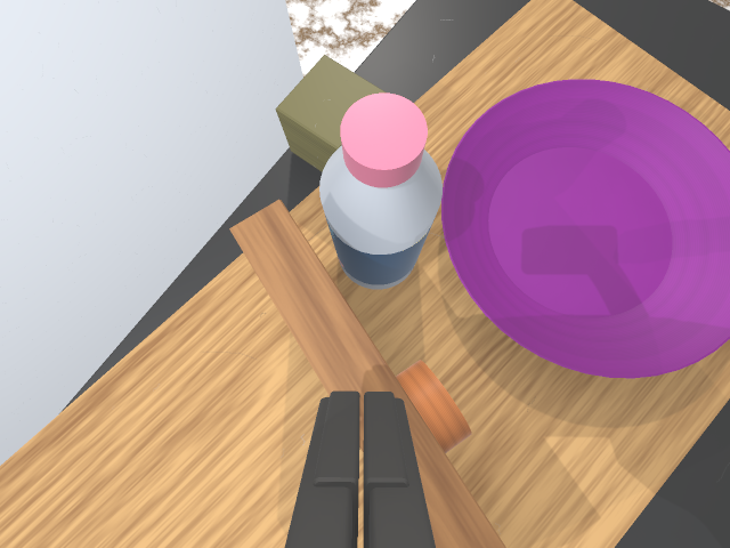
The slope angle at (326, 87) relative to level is 0°.
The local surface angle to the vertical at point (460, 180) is 54°.
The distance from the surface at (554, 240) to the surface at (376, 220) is 17 centimeters.
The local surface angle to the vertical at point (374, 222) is 28°.
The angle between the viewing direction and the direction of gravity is 14°.
